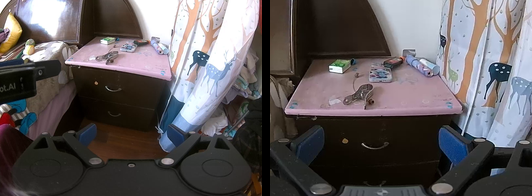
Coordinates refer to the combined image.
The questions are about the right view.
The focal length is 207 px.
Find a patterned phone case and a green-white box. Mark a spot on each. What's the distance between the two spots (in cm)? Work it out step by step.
Patterned phone case: at (380, 72), depth ≈ 70.3 cm
Green-white box: at (339, 66), depth ≈ 70.5 cm
Gap across the image ≈ 14.4 cm
Depth gap = 70.5 - 70.3 = 0.2 cm
Distance = √(gap across the image² + depth gap²) = √(14.4² + 0.2²) = 14.4 cm
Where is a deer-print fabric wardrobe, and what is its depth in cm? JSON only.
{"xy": [502, 33], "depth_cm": 43.0}
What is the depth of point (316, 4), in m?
0.729
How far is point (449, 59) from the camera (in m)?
0.612
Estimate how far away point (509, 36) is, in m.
0.430
